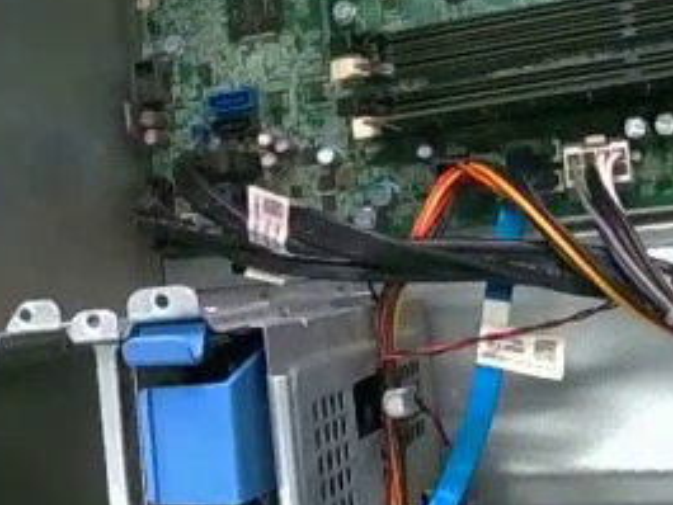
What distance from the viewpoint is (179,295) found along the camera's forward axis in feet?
0.704

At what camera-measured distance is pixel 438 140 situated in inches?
13.26

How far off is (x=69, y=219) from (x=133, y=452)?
0.354ft

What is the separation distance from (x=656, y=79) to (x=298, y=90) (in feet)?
0.394

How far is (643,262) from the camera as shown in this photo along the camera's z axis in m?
0.270

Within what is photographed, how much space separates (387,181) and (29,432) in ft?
0.472

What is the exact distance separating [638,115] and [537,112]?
30mm

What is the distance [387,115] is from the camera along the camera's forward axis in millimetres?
332

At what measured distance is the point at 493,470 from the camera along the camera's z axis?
354 mm

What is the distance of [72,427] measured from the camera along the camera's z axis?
0.315m

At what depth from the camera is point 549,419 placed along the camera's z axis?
34.9cm

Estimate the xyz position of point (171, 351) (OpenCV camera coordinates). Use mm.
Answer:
(-35, 21, 212)

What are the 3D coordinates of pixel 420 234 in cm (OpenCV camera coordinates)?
(2.4, -0.5, 29.9)

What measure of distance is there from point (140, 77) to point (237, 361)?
0.584ft

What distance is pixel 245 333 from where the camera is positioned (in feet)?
0.733

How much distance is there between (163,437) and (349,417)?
0.204 ft

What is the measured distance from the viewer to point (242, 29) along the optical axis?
363mm

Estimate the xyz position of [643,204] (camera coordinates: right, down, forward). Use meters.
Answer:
(0.094, -0.015, 0.321)
